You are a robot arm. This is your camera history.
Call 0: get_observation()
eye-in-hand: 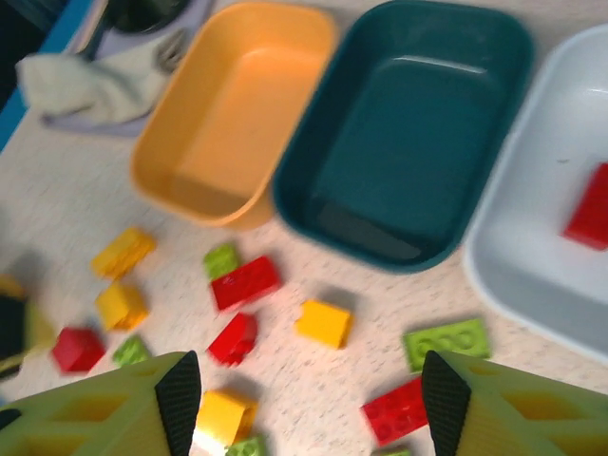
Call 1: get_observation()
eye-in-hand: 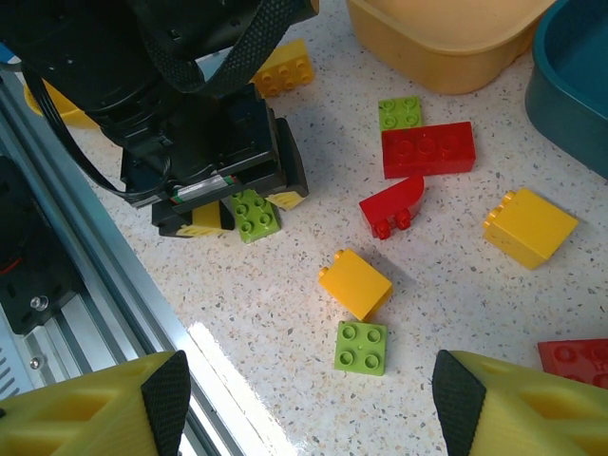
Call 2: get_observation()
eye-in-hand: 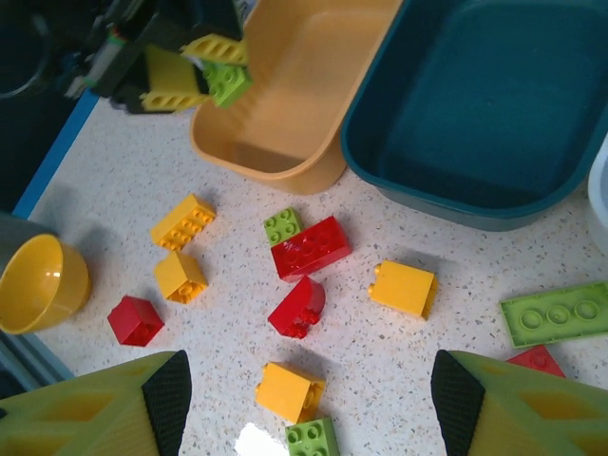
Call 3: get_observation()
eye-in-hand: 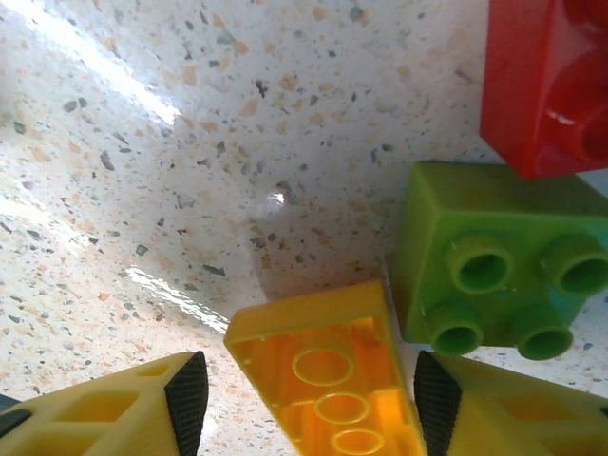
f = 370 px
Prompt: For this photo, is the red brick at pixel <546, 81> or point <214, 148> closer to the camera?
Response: the red brick at pixel <546, 81>

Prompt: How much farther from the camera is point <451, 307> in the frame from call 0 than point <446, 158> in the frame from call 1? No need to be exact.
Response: 2 inches

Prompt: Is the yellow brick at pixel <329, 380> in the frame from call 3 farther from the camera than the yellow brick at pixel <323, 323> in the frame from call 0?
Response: no

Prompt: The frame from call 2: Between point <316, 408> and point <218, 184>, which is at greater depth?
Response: point <218, 184>

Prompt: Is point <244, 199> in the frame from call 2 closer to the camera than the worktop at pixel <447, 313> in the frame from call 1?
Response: no

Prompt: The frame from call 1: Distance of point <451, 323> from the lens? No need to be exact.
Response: 10 inches

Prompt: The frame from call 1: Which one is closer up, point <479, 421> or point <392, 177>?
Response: point <479, 421>

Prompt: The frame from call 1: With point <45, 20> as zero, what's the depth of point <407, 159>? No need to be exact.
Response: 6 inches

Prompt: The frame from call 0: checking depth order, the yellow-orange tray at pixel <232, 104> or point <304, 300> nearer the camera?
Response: point <304, 300>

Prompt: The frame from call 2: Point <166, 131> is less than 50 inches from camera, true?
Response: yes

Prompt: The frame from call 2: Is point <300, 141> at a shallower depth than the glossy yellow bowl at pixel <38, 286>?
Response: yes

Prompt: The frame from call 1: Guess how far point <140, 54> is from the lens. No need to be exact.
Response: 6 inches

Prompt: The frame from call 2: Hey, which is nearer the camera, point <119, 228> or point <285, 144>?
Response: point <285, 144>

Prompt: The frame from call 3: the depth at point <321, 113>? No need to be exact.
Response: 3 inches

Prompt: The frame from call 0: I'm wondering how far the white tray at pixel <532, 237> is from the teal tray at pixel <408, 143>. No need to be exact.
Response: 6 inches

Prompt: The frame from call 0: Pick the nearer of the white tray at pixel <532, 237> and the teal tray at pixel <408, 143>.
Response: the white tray

